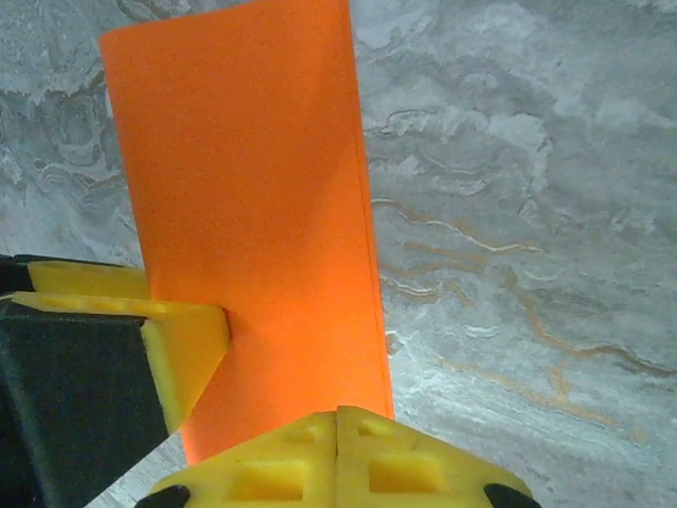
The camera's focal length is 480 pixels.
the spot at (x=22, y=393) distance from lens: 114 mm
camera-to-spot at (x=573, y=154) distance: 98 mm
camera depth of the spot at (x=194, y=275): 170 mm
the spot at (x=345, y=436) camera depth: 78 mm
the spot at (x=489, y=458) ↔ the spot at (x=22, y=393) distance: 119 mm
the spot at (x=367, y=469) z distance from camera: 69 mm
